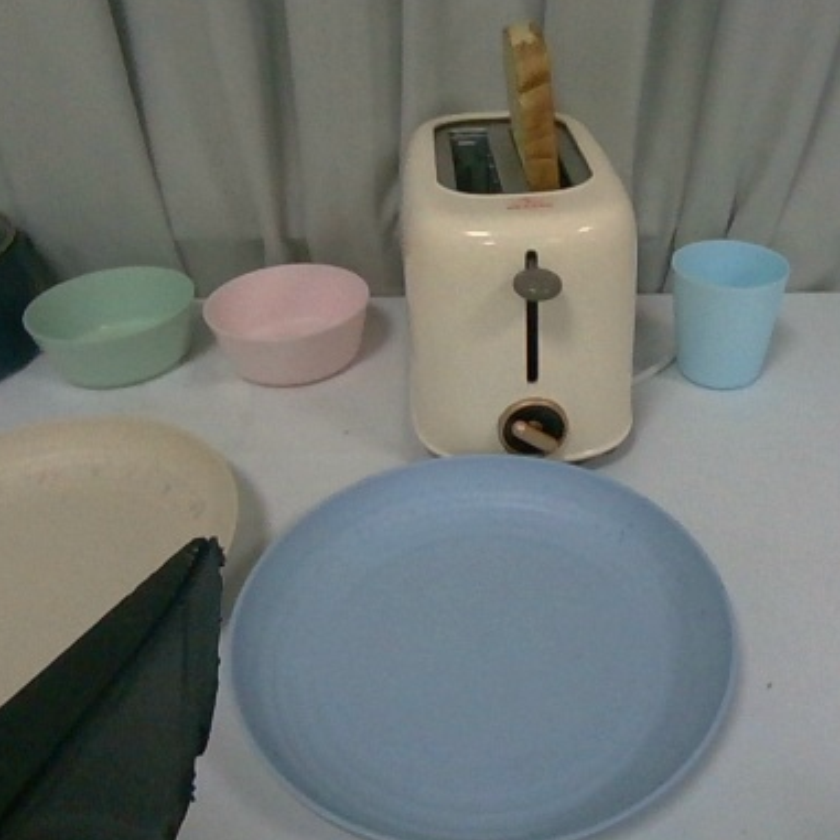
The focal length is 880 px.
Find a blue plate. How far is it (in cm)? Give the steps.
Location: (483, 655)
Endpoints: (232, 655), (733, 655)
Size in the image = 733 − 232 = 501 px
True size ≈ 21.8 cm
Distance from the camera = focal length × true size ÷ size in the image = 880 × 21.8 ÷ 501 = 38.3 cm
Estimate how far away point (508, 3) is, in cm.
59.2
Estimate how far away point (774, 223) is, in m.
0.667
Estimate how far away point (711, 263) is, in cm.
61.8
